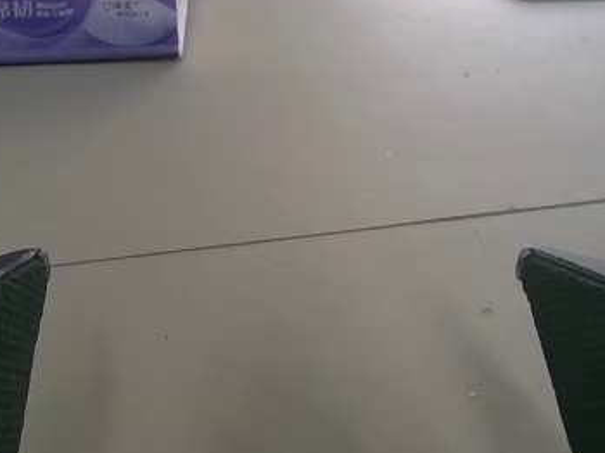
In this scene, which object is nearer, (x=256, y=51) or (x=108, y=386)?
(x=108, y=386)

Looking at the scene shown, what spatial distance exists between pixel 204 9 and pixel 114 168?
0.165m

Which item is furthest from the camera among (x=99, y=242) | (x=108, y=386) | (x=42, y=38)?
(x=42, y=38)

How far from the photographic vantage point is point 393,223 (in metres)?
0.185

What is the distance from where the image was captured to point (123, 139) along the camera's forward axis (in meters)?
0.220

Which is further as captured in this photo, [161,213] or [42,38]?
[42,38]

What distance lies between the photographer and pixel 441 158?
8.55 inches

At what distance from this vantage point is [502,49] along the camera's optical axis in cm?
30.3

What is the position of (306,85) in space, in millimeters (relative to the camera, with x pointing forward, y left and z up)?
(262, -1, 54)

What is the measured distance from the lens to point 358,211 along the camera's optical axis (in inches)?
7.43

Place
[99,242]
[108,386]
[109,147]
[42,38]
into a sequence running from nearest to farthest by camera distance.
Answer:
[108,386]
[99,242]
[109,147]
[42,38]

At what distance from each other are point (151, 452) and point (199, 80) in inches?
6.91

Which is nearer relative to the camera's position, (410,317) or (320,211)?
(410,317)

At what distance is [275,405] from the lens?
130 millimetres

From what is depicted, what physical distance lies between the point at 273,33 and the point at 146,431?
8.92 inches

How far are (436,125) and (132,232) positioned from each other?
115 mm

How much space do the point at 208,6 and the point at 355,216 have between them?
0.654ft

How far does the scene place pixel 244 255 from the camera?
0.556 ft

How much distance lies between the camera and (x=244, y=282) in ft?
0.526

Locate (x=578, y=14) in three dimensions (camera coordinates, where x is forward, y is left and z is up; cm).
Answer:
(34.8, -13.3, 10.3)

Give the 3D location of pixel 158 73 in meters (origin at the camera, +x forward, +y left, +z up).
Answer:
(0.268, 0.057, 0.061)

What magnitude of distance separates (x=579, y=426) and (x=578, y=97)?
19.8 cm

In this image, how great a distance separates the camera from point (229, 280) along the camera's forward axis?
0.161 m
